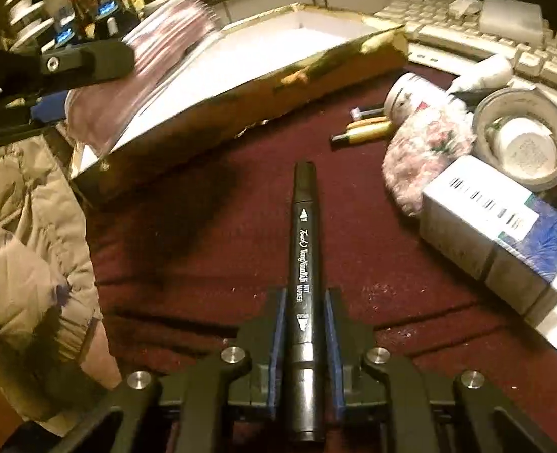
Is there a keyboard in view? Yes, a light-coloured keyboard is at the top right.
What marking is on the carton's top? It has a black-and-white barcode.
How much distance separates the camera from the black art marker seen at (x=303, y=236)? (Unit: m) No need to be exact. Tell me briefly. About 0.14 metres.
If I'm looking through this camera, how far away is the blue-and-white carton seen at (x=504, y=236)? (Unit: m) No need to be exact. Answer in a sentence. The camera is 0.10 metres from the blue-and-white carton seen at (x=504, y=236).
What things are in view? A black marker, a small carton, a tape roll, a fuzzy pink item, a keyboard, an open box and a dark red cloth.
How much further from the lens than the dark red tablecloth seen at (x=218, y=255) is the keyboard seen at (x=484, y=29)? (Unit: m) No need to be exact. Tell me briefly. 0.04 metres farther.
